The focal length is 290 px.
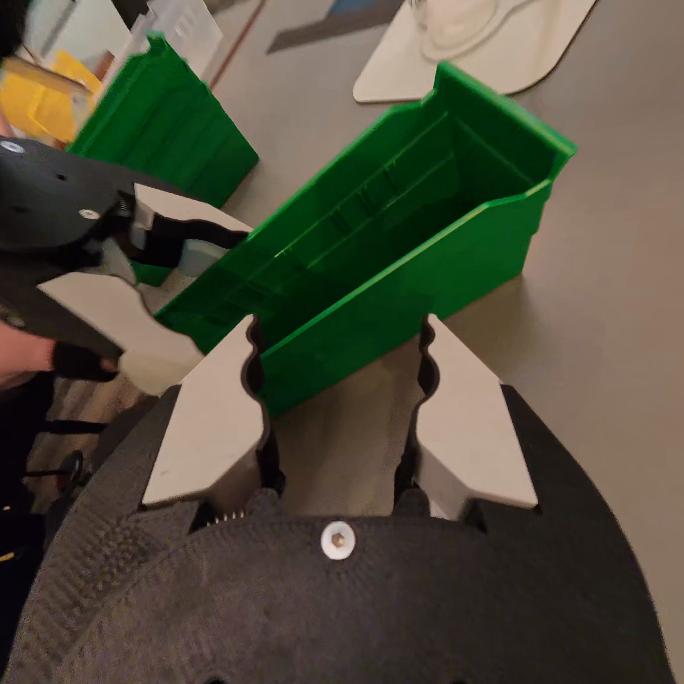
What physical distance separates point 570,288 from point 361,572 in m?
0.217

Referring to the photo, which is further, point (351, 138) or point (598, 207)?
point (351, 138)

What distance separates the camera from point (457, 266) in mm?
160

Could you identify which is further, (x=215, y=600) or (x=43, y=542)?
(x=43, y=542)

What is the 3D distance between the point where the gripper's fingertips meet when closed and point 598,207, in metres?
0.193

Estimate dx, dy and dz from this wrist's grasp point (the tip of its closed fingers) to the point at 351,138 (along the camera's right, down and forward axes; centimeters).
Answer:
(1.0, -22.9, 19.1)

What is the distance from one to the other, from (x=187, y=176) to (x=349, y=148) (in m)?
0.330

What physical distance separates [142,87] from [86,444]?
87.79 inches

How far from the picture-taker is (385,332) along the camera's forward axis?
199 mm

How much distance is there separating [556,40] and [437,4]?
0.559 ft

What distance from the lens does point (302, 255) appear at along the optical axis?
0.740 ft

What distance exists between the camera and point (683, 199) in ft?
0.567

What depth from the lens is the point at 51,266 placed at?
0.119 m

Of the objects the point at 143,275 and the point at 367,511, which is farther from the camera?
the point at 143,275

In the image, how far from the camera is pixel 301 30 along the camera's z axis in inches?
19.43

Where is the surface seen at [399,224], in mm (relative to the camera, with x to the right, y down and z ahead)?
(46, -94, 230)

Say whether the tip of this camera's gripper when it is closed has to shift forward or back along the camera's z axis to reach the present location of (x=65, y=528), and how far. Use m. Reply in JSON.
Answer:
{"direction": "back", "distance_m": 0.098}

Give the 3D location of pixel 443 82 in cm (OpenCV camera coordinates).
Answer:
(5.8, -14.9, 16.4)

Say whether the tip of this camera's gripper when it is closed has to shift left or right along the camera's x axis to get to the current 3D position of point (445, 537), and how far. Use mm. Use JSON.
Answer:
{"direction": "right", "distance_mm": 17}

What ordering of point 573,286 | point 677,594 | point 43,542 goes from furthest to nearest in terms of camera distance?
point 43,542, point 573,286, point 677,594

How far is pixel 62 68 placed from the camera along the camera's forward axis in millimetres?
1077

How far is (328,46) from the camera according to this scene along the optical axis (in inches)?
17.02

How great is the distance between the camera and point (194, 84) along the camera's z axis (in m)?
0.339

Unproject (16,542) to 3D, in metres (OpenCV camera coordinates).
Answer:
(-0.472, 0.290, 0.416)

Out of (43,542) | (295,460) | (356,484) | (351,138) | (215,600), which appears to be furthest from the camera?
(43,542)

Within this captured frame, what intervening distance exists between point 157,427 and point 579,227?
0.263 m

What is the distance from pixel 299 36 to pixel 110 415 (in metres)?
2.077
